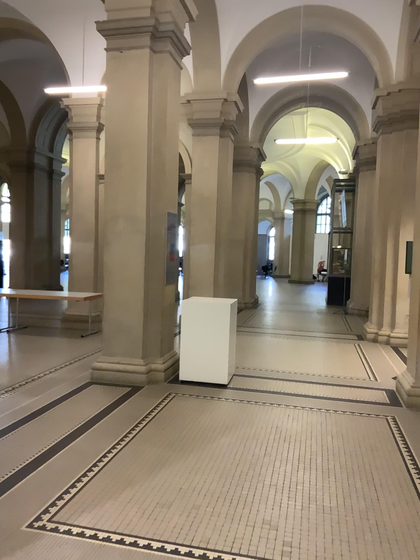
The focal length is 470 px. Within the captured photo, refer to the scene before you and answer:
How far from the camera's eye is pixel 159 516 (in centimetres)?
277

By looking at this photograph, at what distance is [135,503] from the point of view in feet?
9.54

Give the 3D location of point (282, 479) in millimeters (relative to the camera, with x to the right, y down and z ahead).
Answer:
(510, 1431, 3271)

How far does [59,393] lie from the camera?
195 inches

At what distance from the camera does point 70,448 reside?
3.65 m

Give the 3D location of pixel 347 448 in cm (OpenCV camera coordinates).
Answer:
(113, 142, 382)

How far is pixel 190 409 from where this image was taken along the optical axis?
15.4 feet

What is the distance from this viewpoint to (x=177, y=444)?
383 cm

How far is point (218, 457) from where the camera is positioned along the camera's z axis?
360cm

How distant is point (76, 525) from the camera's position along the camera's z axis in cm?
266

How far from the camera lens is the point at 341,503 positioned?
2988 millimetres

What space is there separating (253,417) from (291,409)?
1.62ft

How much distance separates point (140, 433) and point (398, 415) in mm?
2529

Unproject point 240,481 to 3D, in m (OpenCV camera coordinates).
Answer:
(0.22, 1.43, 3.22)
